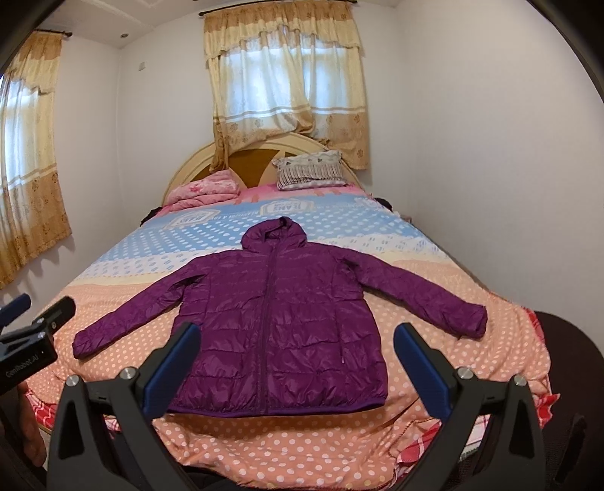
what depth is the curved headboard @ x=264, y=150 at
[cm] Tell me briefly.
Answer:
Roughly 189 centimetres.
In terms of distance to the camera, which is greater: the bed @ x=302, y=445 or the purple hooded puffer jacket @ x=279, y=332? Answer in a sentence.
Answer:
The purple hooded puffer jacket sits farther back.
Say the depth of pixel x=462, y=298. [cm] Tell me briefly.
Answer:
47 centimetres.
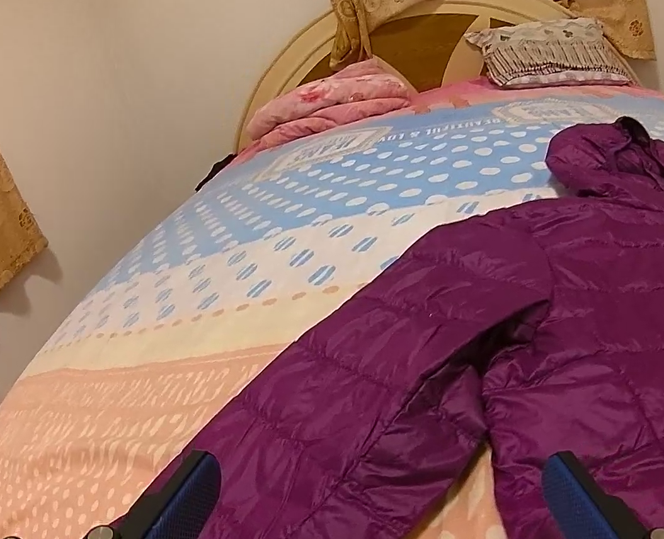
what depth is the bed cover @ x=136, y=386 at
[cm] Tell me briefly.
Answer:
Roughly 33 centimetres.
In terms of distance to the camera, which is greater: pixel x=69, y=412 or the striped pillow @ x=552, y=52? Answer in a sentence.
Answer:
The striped pillow @ x=552, y=52 sits farther back.
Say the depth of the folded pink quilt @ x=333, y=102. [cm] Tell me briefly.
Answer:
124 centimetres.
